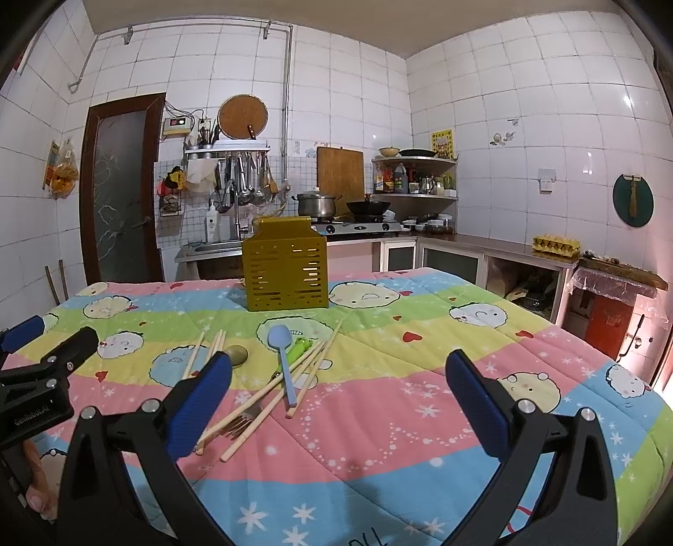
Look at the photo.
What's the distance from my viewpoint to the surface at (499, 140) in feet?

5.0 ft

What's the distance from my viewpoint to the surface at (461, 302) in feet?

1.4 ft

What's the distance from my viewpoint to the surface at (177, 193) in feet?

4.7 ft

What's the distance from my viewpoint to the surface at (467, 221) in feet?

6.4 ft

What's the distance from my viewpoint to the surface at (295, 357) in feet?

1.0 ft

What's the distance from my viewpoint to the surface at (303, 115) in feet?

5.7 ft

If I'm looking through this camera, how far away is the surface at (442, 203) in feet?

7.0 ft

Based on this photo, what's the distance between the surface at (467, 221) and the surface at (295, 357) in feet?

6.8 ft

